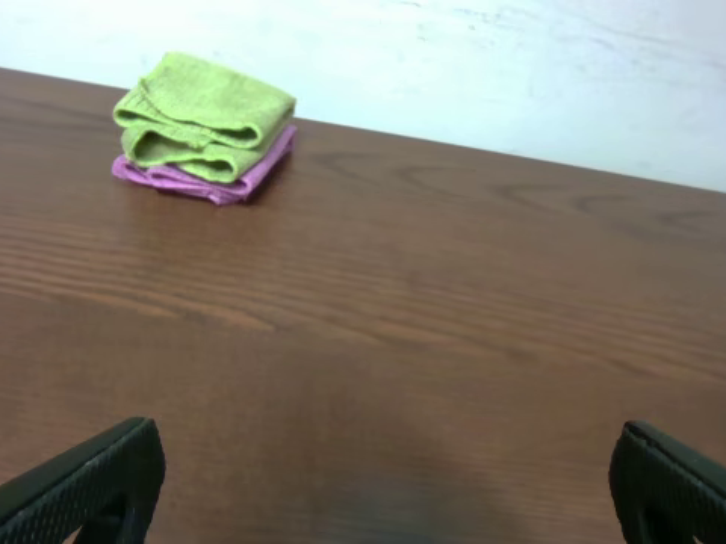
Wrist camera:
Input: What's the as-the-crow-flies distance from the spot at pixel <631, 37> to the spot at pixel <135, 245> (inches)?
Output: 22.8 in.
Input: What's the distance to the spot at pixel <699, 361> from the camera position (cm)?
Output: 36.4 cm.
